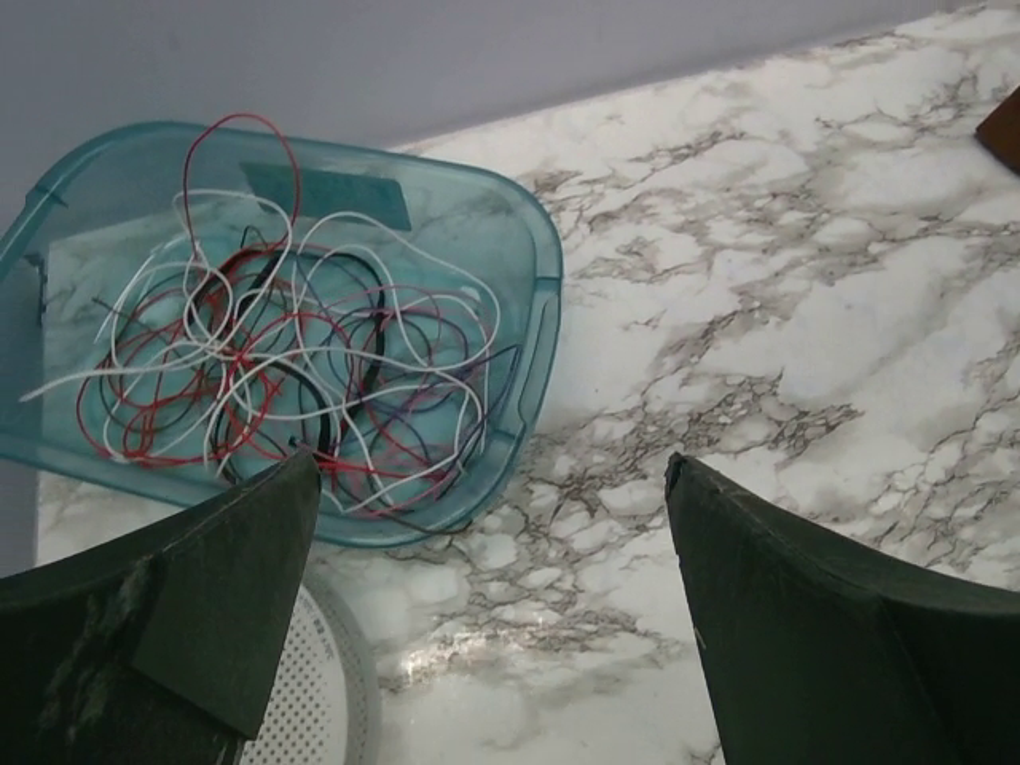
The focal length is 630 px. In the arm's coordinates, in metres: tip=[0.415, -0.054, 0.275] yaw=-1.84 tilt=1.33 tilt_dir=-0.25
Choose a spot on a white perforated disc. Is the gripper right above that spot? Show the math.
White perforated disc: at (321, 716)
Where the gripper would land: (524, 605)
Error right in the picture ~ -0.096 m
Error up in the picture ~ -0.060 m
Picture right, in the arm's axes = (cos(yaw), sin(yaw)) = (cos(-1.84), sin(-1.84)) = (-0.266, -0.964)
Picture up, in the arm's axes = (-sin(yaw), cos(yaw)) = (0.964, -0.266)
Move = error right * picture right + error up * picture up = -0.096 * (-0.266, -0.964) + (-0.060) * (0.964, -0.266) = (-0.032, 0.109) m
New position = tip + move = (0.415, -0.054) + (-0.032, 0.109) = (0.383, 0.055) m
Length of the move = sqrt((-0.032)**2 + 0.109**2) = 0.114 m
Lined up (within 0.02 m)? 0.114 >= 0.02, so no
